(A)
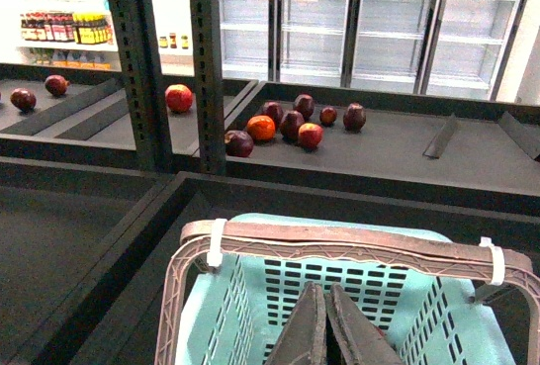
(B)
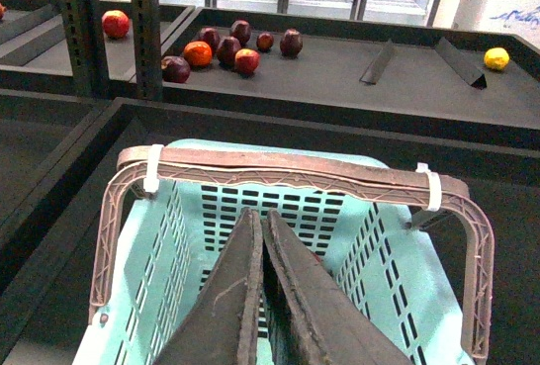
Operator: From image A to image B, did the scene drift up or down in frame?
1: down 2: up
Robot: 2
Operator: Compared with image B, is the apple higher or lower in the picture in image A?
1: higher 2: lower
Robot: 2
